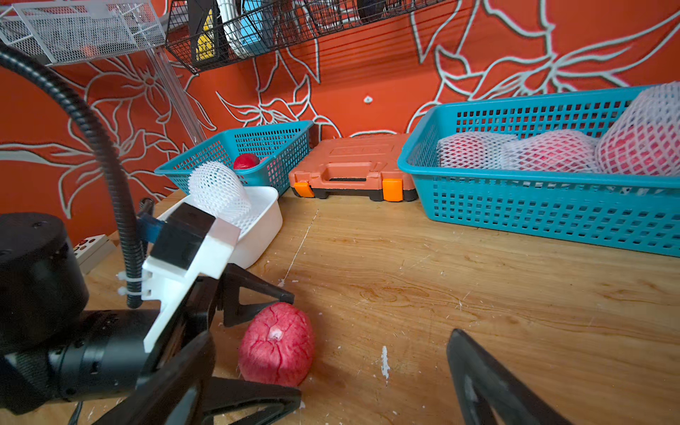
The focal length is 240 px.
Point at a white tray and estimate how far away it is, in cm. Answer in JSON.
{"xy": [260, 225], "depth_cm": 39.2}
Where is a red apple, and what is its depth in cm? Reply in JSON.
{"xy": [249, 158], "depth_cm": 62.9}
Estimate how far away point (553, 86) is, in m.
0.42
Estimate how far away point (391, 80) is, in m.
0.52
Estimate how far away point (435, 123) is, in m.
0.48
